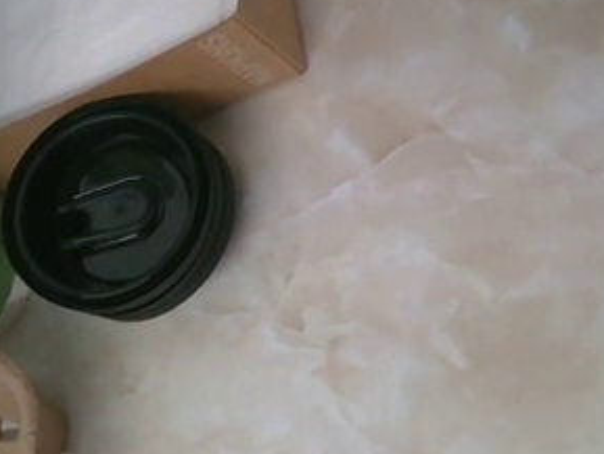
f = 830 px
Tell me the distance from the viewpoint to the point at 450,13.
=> Approximately 13.5in.
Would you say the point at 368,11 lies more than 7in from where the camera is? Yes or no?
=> Yes
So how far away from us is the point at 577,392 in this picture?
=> About 11.3in.
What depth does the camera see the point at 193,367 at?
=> Approximately 14.3in.
